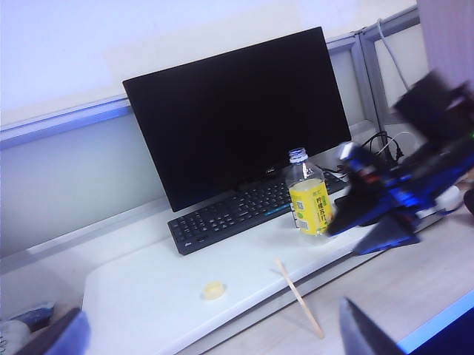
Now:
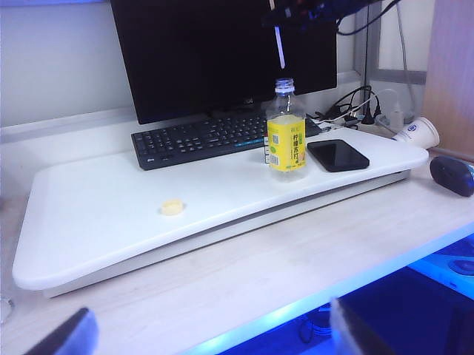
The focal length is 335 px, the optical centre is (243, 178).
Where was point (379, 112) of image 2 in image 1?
[401, 154]
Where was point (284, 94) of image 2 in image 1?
[298, 163]
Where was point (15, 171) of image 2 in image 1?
[68, 277]
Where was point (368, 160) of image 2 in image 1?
hidden
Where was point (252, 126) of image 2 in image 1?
[277, 193]
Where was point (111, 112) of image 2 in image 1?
[147, 205]
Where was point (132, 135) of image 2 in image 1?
[169, 223]
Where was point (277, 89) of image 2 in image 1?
[291, 160]
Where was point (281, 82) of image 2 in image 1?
[293, 153]
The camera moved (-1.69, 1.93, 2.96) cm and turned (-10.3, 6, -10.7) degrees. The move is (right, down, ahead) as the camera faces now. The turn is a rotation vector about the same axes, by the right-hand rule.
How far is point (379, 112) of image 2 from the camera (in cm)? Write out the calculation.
Same point in image 1: (401, 154)
Lens distortion: small
Without the rotation = (401, 154) rotated by (10.3, -6, 10.7) degrees = (370, 121)
Parallax in x = 370 − 379 = -9 px, too small to triangulate
Estimated depth ≈ 98.5 cm
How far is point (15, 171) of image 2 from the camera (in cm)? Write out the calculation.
Same point in image 1: (68, 277)
Lens distortion: small
Without the rotation = (68, 277) rotated by (10.3, -6, 10.7) degrees = (16, 180)
Parallax in y = 180 − 171 = 9 px, too small to triangulate
Estimated depth ≈ 77.0 cm
